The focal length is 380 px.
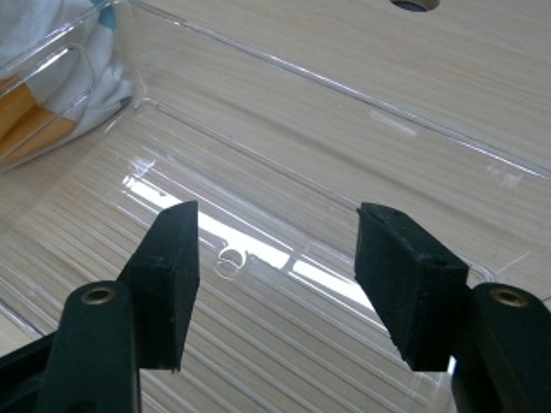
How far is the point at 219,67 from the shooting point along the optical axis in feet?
0.962

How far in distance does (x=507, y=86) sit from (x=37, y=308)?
35.7 cm

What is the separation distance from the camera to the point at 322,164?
250 mm

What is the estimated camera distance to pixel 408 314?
0.254ft

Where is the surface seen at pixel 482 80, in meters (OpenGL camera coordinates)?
(0.162, 0.100, -0.307)

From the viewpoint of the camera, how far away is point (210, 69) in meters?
0.292

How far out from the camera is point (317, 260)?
214 mm

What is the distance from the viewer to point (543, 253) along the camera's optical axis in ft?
0.748

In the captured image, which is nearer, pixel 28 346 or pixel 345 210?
pixel 28 346

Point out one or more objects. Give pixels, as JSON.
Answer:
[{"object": "clear plastic tray", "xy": [484, 172]}]

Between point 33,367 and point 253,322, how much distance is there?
0.452 ft

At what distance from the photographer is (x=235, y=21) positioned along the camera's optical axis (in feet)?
1.073

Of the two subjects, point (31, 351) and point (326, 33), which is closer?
point (31, 351)

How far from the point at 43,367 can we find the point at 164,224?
0.124ft

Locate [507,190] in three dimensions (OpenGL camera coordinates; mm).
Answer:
(147, 10, -251)

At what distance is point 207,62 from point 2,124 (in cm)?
15.5

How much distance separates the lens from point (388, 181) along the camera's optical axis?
24.7 cm

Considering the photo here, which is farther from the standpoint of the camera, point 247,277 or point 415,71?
point 415,71
